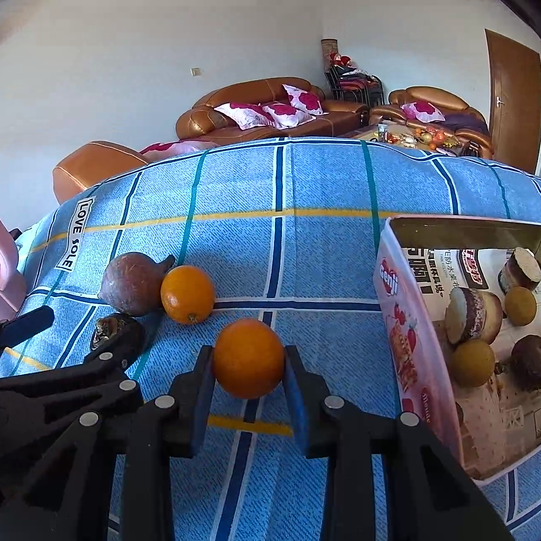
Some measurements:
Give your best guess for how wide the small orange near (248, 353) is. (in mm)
Just about 30 mm.
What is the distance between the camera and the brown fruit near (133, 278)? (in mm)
The brown fruit near (133, 278) sits about 151 mm away.
